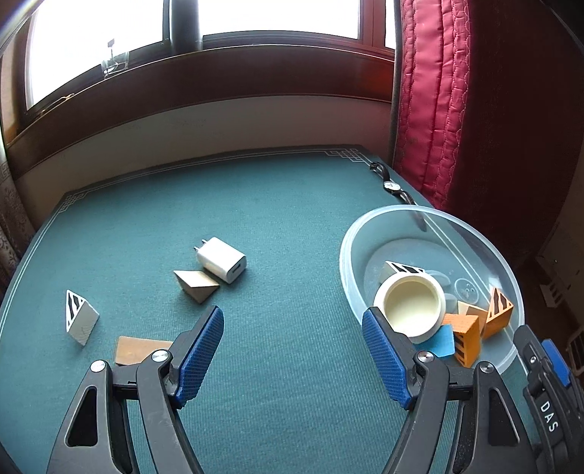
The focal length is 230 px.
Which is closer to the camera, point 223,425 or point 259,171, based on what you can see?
point 223,425

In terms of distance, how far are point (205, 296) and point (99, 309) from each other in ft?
0.43

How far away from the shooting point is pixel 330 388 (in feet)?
0.48

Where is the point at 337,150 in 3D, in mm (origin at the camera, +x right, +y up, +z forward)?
(100, 194, 489)

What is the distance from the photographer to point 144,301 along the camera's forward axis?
19.6 cm

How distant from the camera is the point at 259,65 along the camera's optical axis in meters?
0.35

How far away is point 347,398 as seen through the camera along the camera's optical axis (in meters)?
0.14

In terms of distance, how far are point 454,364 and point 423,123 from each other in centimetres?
37.7

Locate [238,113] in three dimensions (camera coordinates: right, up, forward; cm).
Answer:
(-10.7, 25.1, 41.6)

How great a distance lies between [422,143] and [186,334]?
441 mm

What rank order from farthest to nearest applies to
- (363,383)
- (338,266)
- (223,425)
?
(338,266) → (363,383) → (223,425)

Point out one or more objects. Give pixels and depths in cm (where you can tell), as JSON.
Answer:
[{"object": "clear plastic bowl", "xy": [480, 233]}, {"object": "plain wooden wedge", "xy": [196, 285], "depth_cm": 19.1}, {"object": "cream cup", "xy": [410, 306], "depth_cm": 16.8}, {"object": "striped wedge", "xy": [80, 316]}, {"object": "white charger", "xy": [222, 259], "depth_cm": 21.5}]

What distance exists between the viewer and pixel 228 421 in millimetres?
124

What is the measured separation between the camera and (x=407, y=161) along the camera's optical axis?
15.94 inches

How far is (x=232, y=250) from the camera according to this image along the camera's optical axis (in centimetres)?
22.4

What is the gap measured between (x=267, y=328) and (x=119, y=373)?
0.452 feet

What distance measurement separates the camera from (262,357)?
0.17 meters

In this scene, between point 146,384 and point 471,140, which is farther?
point 471,140
